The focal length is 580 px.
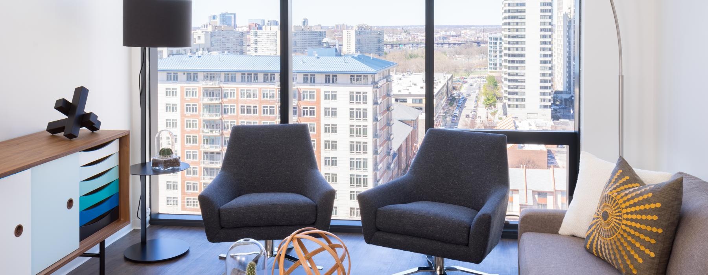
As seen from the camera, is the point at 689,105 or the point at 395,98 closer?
the point at 689,105

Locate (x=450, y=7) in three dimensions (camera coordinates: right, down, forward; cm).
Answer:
(72, -97, 434)

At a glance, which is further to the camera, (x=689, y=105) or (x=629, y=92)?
(x=629, y=92)

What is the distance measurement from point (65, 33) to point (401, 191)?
91.5 inches

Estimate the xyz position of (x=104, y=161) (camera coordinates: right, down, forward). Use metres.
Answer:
(-1.45, 0.14, 3.38)

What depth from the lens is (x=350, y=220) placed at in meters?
4.65

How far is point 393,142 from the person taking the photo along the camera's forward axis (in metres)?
4.51

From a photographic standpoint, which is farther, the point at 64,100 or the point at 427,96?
the point at 427,96

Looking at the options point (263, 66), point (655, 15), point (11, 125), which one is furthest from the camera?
point (263, 66)

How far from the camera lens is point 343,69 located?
451 centimetres

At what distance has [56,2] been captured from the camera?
354 cm

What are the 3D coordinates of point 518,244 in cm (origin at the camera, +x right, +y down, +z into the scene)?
(87, 57, 307)

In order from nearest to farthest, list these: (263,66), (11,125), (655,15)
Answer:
(11,125)
(655,15)
(263,66)

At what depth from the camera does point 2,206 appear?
2408mm

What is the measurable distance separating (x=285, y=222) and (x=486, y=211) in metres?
1.17

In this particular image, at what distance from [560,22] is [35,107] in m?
3.53

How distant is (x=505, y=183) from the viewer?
3.48 meters

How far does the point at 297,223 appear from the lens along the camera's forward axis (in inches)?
136

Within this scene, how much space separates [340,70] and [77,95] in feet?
6.27

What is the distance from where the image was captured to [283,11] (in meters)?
4.51

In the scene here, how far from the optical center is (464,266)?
3.79 metres

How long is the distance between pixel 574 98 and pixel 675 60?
33.0 inches

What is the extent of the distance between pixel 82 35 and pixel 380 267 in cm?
247
